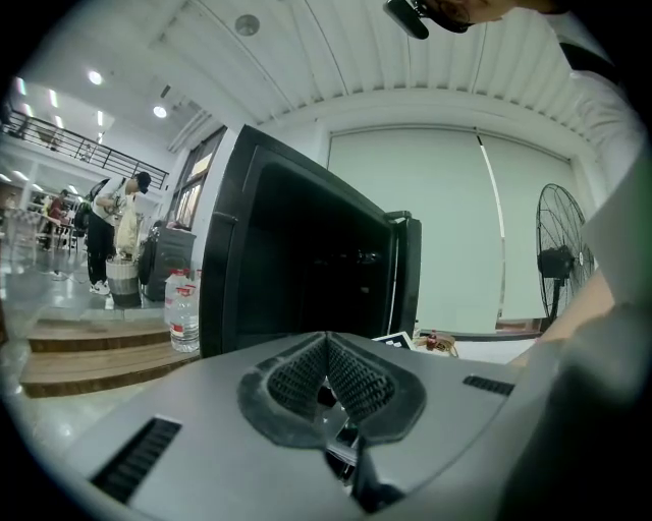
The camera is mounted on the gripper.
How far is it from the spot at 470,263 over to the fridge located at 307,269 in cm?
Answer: I'd say 154.4 cm.
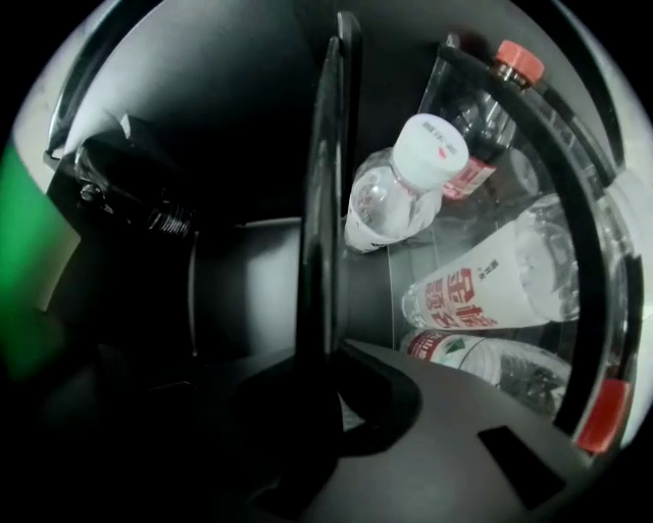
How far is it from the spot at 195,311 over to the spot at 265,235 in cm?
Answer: I'd say 23.2 cm.
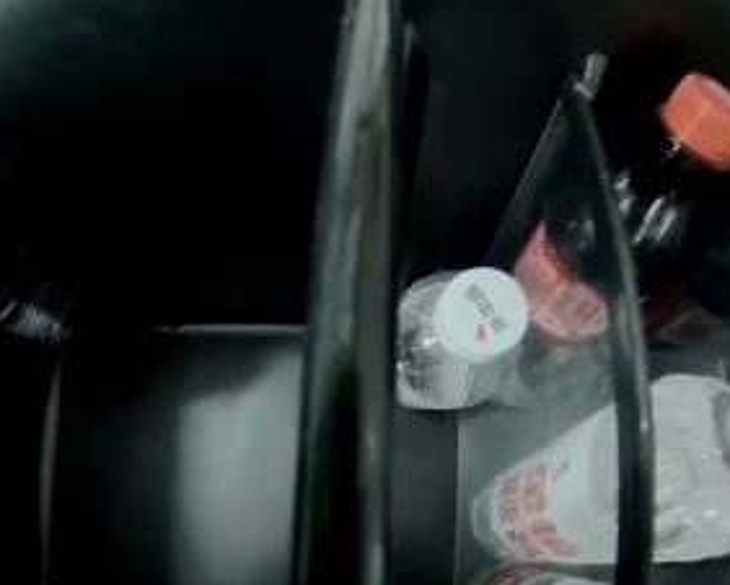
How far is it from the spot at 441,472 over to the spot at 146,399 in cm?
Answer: I'd say 27.7 cm.
